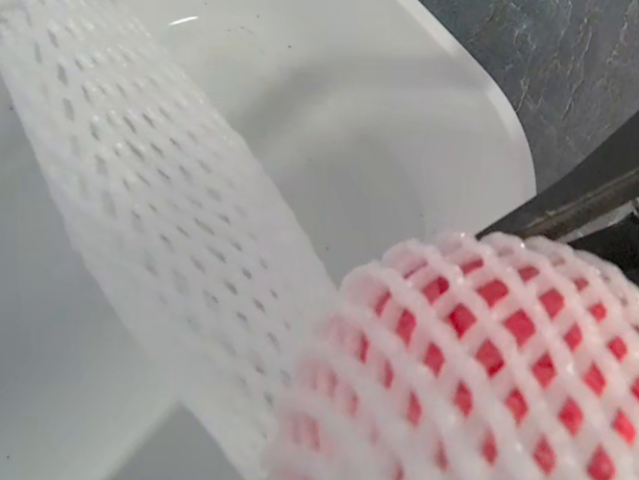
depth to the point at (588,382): 8.1cm.
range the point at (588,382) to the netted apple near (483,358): 1.4cm.
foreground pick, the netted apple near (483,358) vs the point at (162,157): The netted apple near (483,358).
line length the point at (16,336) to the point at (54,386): 1.8cm.
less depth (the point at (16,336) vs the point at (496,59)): The point at (16,336).
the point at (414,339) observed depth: 8.9cm.
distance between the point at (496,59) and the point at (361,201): 9.4cm.
